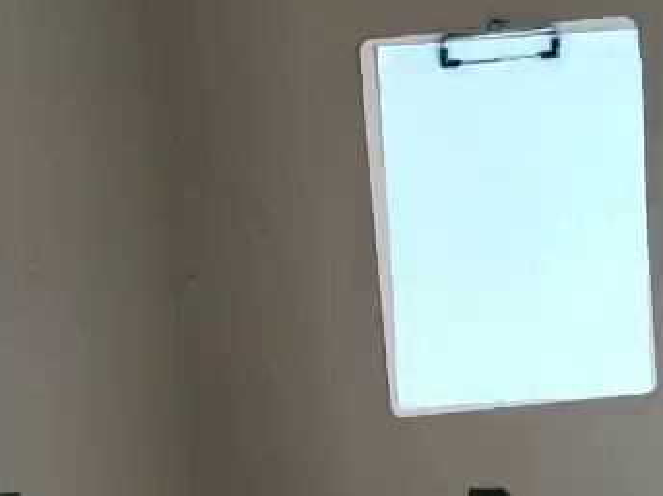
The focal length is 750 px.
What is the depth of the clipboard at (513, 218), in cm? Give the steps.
Physical size ≈ 31.6 cm
Opposite edges: (497, 21), (529, 404)
Size in the image = √((529 - 497)² + (404 - 21)²) = 384 px
Distance = focal length × physical size / size in the image = 750 × 31.6 / 384 = 61.7 cm
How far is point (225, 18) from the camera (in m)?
0.605
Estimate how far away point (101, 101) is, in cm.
60.9
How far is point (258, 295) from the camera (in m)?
0.619
